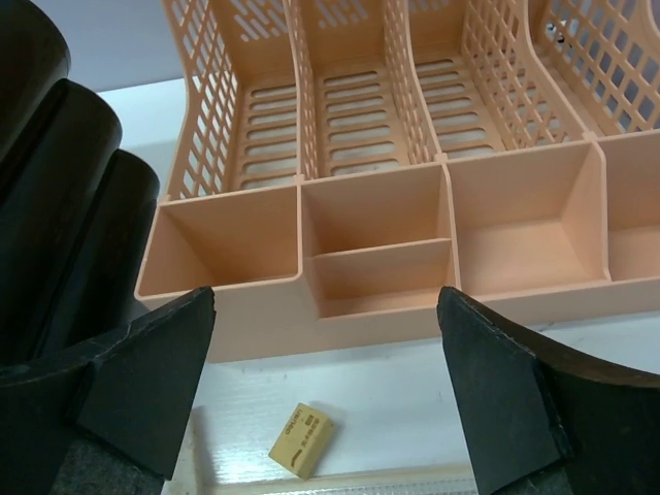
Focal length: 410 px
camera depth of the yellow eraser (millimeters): 213
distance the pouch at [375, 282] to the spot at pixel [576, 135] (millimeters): not in view
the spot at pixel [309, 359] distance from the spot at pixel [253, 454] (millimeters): 62
